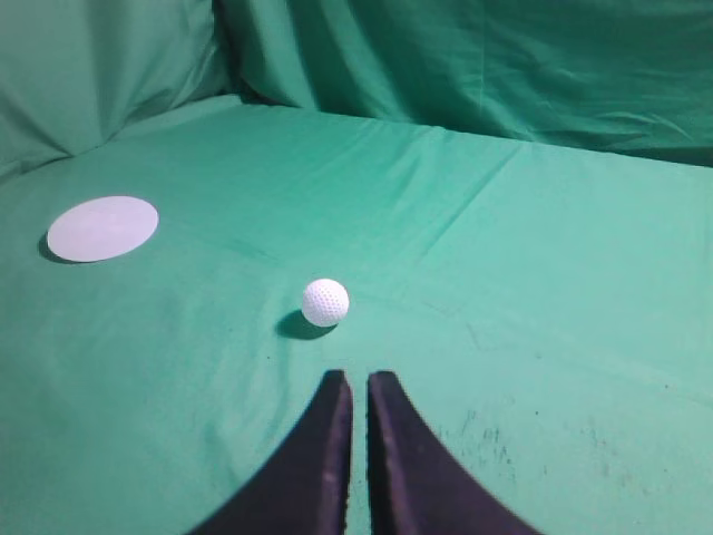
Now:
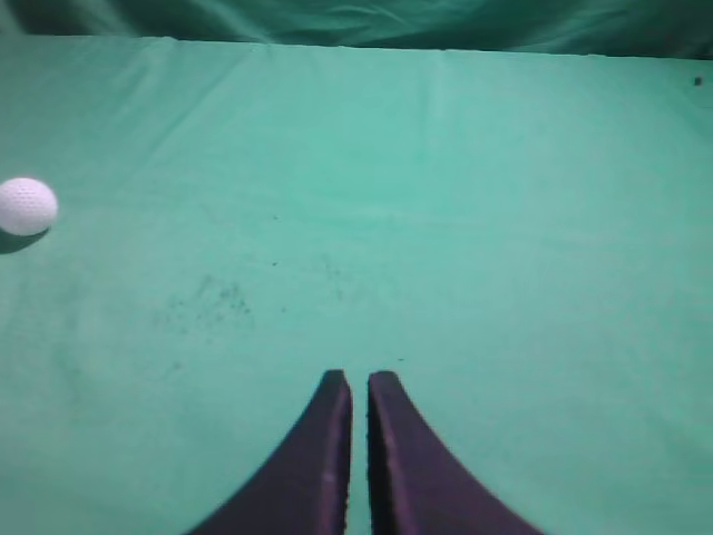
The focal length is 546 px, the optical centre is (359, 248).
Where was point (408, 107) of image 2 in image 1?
[690, 243]
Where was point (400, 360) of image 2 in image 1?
out of view
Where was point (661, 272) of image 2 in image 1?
out of view
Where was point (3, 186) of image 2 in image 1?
[313, 286]
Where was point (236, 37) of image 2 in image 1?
[502, 131]
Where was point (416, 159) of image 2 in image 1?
[698, 315]
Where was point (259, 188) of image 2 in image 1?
[521, 317]
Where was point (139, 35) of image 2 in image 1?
[415, 123]
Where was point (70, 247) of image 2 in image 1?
[354, 346]
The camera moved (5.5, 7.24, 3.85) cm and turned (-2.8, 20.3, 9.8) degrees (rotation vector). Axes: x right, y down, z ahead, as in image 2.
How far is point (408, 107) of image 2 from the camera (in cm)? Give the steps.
In image 1: (690, 243)
Lens distortion: small
Corrected for the turn = (690, 243) rotated by (2.8, -20.3, -9.8) degrees = (459, 185)
Parallax in y = 185 - 107 = 78 px
Pixels from centre = 185 - 248 = -63 px
Depth = (focal length * move down - pixels from centre * move ahead) / parallax = (546 * 7.24 - (-63) * 3.85) / 78 = (3953.04 - (-242.55)) / 78 = 4195.59 / 78 = 53.8 cm
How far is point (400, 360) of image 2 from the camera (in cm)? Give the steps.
In image 1: out of view, so can't triangulate
Estimated depth ≈ 29.7 cm
